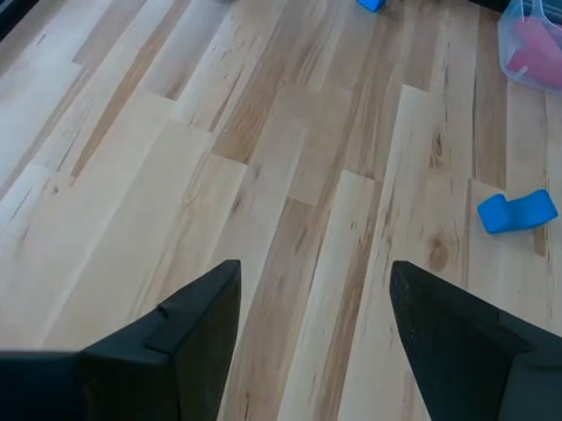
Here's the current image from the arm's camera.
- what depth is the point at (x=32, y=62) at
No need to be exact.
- 37 centimeters
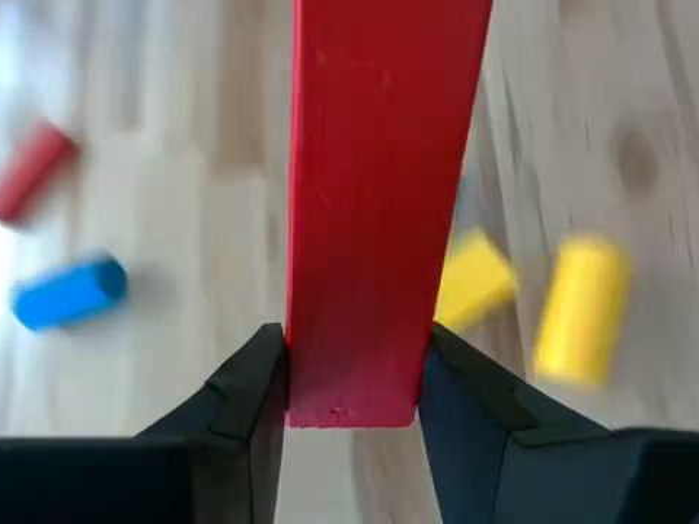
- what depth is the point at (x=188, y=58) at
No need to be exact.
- 31 centimeters
